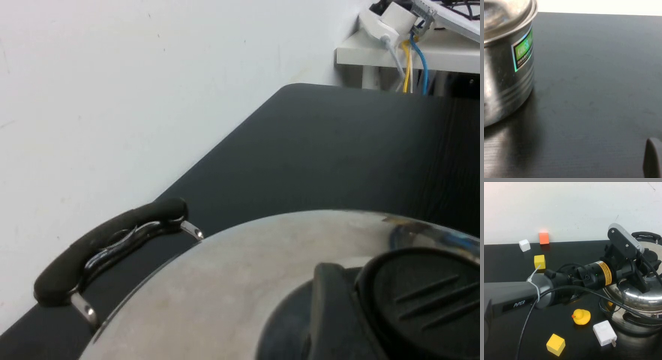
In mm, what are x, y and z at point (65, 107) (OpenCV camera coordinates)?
(-149, -68, 395)

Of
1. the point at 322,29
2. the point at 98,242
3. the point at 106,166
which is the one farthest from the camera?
the point at 322,29

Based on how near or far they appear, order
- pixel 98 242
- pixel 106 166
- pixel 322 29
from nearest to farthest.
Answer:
pixel 98 242 → pixel 106 166 → pixel 322 29

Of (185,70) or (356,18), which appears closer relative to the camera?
(185,70)

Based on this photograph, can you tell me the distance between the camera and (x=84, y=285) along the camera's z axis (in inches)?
8.74

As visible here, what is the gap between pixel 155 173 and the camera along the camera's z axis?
50.4cm

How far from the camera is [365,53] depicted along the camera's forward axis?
780mm

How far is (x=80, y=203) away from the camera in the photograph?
0.43 metres

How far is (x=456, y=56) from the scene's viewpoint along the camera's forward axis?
0.72 metres

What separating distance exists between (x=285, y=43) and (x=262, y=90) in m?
0.08

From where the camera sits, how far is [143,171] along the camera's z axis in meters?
0.49

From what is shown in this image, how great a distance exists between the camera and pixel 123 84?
0.44 metres

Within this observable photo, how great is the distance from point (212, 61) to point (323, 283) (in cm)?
47.3

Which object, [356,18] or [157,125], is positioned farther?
[356,18]

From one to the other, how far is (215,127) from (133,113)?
0.14 meters

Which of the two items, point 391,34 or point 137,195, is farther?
point 391,34

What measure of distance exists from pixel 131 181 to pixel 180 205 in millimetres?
248

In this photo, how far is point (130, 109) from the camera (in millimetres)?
454

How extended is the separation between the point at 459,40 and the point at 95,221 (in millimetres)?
664

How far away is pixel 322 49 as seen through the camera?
76.0 cm

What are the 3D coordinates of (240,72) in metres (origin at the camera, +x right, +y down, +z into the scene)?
(0.004, -0.147, 0.588)

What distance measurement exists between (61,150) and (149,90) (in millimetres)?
115

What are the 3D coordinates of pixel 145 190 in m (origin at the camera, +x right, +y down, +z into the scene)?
(-0.100, 0.005, 0.498)
